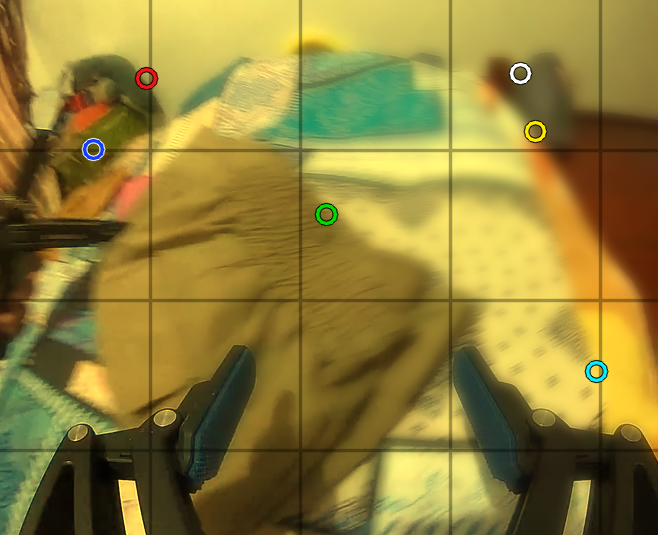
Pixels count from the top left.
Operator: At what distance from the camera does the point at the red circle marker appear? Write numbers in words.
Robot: Fifty-three inches
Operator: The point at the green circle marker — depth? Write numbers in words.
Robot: Nine inches
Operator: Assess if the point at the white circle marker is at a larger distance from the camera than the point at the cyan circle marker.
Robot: Yes
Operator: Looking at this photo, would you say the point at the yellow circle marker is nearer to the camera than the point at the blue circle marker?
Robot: Yes
